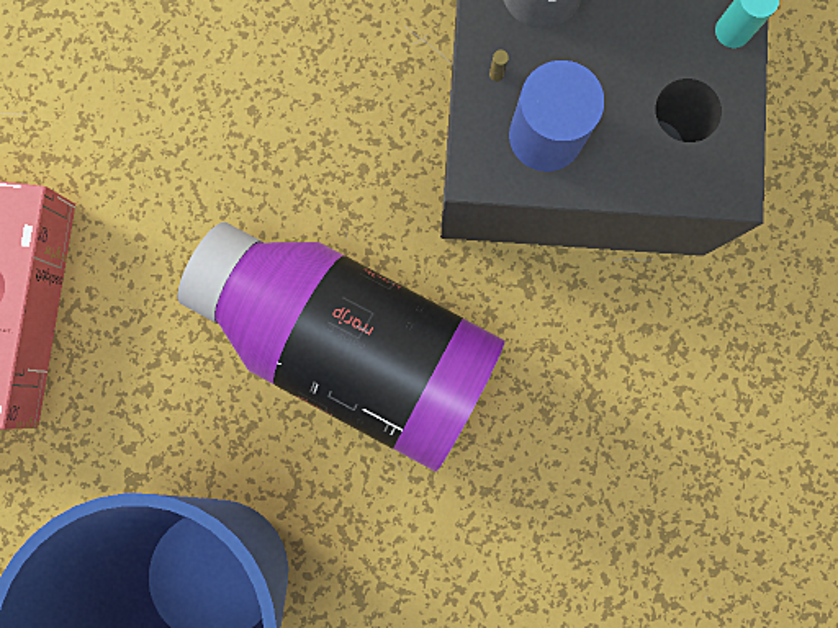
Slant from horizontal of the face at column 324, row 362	24°
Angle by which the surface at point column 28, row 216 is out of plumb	90°
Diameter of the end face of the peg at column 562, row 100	2.2 cm
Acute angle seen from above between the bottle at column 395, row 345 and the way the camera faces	61°
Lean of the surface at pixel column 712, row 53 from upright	90°
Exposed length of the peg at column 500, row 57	1.2 cm
